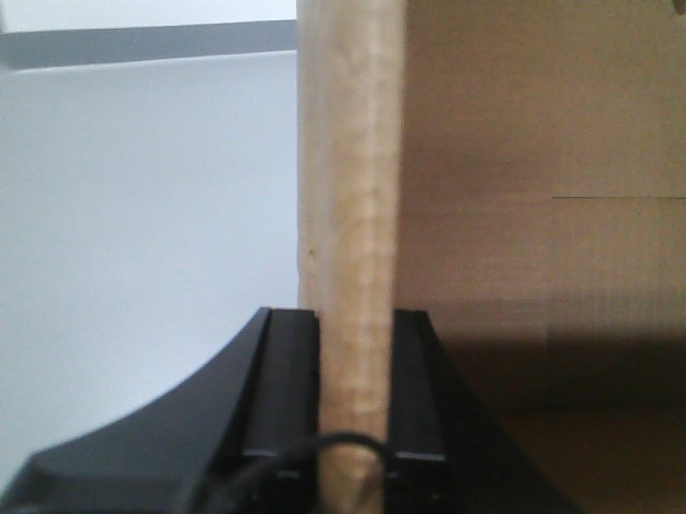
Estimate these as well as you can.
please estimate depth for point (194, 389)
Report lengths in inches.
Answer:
3.1
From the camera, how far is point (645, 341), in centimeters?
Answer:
32.7
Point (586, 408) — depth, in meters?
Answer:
0.320
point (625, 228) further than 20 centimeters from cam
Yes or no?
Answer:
Yes
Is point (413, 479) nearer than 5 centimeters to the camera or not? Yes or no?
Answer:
No
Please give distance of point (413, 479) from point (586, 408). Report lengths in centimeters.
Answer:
29.7
